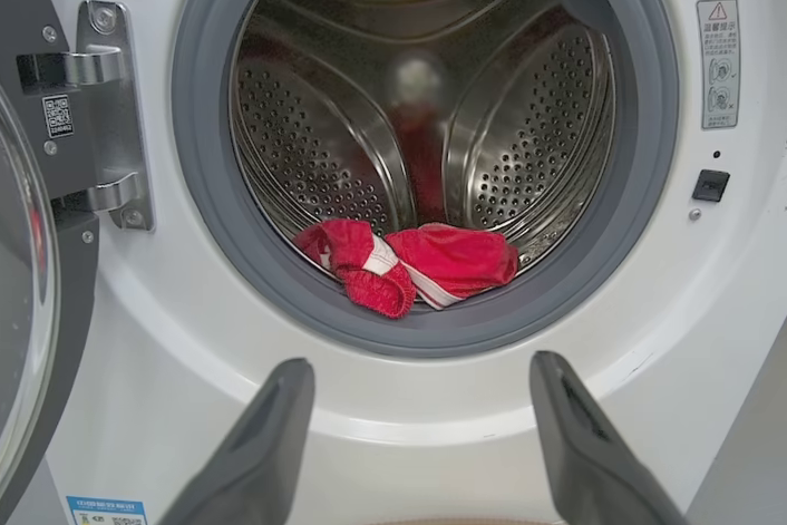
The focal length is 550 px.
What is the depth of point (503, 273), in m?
0.465
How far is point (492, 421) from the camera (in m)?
0.458
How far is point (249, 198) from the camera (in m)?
0.392
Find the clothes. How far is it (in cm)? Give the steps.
Pixel: (406, 262)
Endpoints: (322, 267), (514, 274)
Span in pixels = √((514 - 322)² + (274 - 267)²) = 192 px
Actual span ≈ 16.4 cm
Distance from the camera = focal length × actual span / span in pixels = 550 × 16.4 / 192 = 47.0 cm
